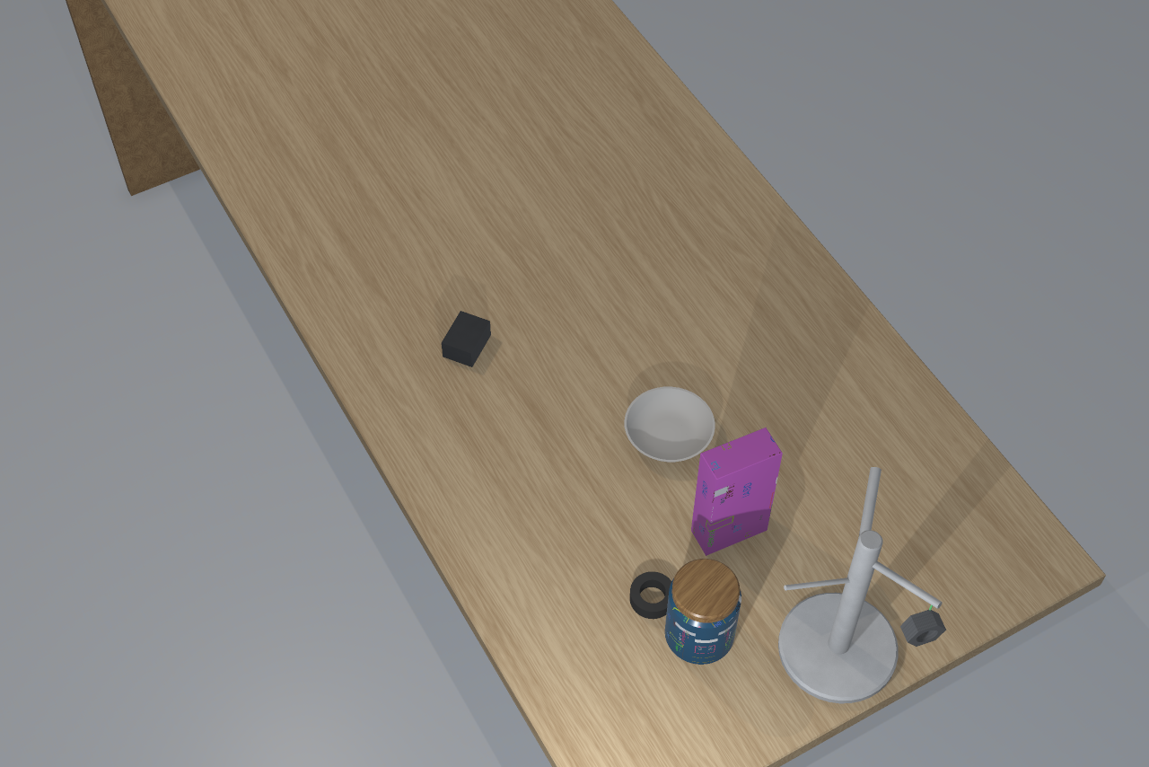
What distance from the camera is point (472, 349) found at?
84.79 inches

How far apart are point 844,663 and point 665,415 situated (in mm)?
414

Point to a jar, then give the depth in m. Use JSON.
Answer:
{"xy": [703, 611], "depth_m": 1.830}

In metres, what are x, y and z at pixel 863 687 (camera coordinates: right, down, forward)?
(0.340, 0.358, 1.892)

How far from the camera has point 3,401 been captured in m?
3.119

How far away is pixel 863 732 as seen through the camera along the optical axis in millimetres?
2730

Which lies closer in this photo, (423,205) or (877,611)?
(877,611)

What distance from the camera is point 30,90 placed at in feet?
11.845

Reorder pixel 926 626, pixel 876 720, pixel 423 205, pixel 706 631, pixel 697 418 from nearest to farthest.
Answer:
pixel 926 626 < pixel 706 631 < pixel 697 418 < pixel 423 205 < pixel 876 720

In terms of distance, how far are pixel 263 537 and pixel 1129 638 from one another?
1.561m

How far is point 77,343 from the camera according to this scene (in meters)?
3.201

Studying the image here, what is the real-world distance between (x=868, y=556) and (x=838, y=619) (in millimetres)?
160

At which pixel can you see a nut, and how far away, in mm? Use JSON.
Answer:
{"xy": [923, 628], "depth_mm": 1710}

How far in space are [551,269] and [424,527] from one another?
449mm

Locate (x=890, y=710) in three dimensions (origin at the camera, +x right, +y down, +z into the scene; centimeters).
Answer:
(54.0, 56.0, 275.3)

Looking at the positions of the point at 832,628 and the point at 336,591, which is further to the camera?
the point at 336,591

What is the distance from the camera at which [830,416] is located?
2.132m

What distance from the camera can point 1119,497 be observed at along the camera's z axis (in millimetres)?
3002

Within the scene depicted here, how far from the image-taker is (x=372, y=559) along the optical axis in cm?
291.9
